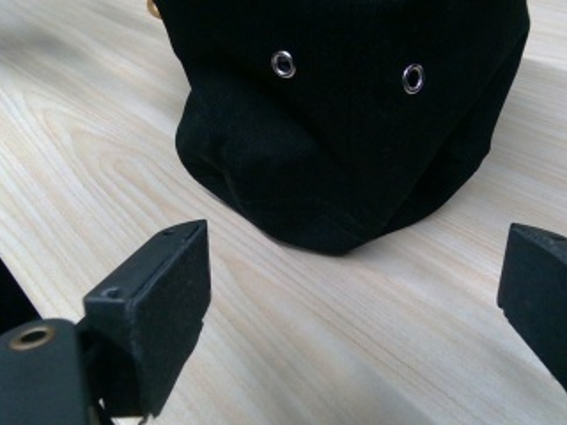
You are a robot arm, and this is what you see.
The camera sees the point at (217,339) at a depth of 6 inches.
The distance between the camera and the point at (431,298) comes out to 6 inches.
In this image, the depth of the point at (22,160) is roughly 10 inches.
From the lens, the point at (163,399) is about 3 inches away.
The point at (46,399) is at a depth of 2 inches.
The Euclidean distance from the point at (286,167) to the point at (385,84) measures 2 inches.
The estimated depth of the point at (286,167) from the camera is 6 inches.
